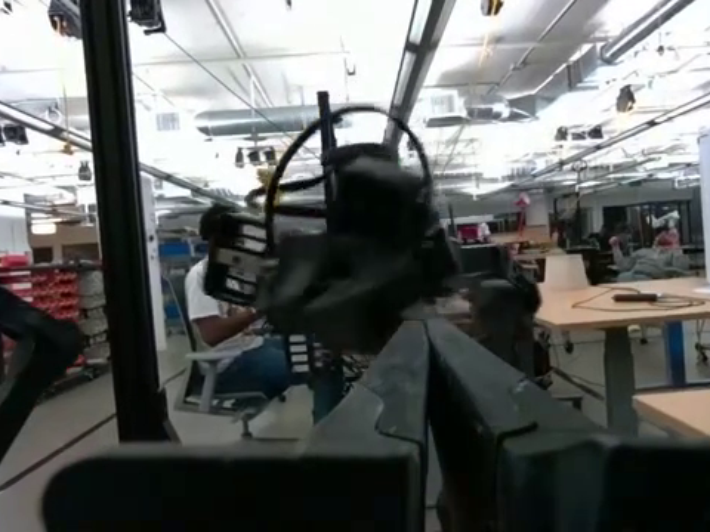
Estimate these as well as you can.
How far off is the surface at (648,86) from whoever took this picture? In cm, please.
Around 426.4 centimetres.
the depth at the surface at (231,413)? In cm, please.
Looks like 214.3 centimetres.
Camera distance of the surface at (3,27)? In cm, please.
It's about 312.4 centimetres away.
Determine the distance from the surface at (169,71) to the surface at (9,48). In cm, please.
I'd say 107.5 centimetres.
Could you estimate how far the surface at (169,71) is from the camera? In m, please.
I'd estimate 4.013 metres.
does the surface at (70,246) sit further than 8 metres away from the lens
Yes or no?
No.
